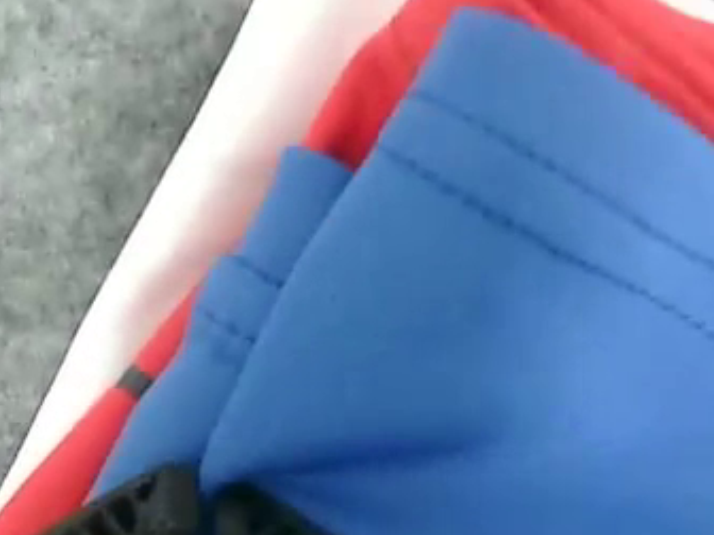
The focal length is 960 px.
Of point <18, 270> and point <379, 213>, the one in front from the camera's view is point <379, 213>.
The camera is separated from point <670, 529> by 144 millimetres.
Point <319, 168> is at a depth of 138 millimetres.
